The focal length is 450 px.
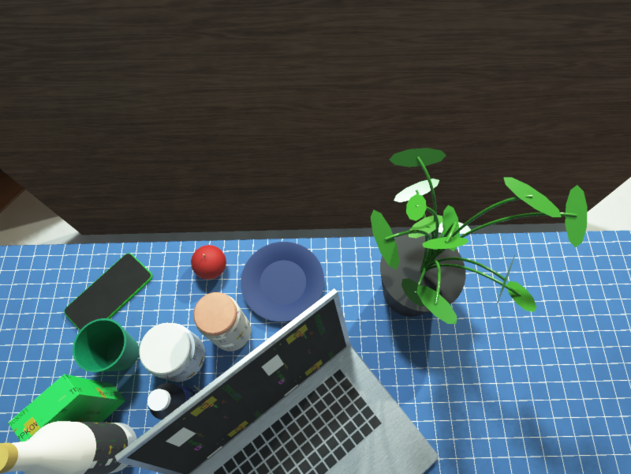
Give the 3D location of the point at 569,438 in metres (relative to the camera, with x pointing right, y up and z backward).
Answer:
(0.426, -0.337, -0.747)

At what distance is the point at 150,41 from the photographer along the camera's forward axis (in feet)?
2.71

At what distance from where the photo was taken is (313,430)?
744 mm

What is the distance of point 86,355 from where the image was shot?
746mm

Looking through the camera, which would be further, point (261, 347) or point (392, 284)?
point (392, 284)

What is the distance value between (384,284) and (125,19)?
639mm

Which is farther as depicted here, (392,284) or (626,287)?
(626,287)

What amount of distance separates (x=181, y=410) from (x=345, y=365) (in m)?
0.31

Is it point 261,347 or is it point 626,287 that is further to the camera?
point 626,287

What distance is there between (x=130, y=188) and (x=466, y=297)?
995 mm

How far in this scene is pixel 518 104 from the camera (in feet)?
3.32

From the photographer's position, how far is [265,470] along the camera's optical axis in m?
0.72

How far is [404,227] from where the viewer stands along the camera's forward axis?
5.329ft

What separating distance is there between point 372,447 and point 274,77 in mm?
720

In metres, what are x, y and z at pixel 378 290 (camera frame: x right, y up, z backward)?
(0.121, -0.102, -0.851)

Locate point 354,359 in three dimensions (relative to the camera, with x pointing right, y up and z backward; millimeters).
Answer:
(69, -216, -790)

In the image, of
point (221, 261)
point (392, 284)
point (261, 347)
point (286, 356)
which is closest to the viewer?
point (261, 347)

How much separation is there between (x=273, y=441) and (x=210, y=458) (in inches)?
4.11

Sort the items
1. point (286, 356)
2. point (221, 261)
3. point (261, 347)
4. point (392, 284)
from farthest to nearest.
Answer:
point (221, 261) > point (392, 284) > point (286, 356) > point (261, 347)

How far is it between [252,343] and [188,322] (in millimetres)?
126

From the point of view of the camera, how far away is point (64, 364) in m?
0.80

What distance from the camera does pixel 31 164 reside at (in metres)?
1.19

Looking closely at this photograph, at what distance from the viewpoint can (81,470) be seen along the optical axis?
1.925 feet
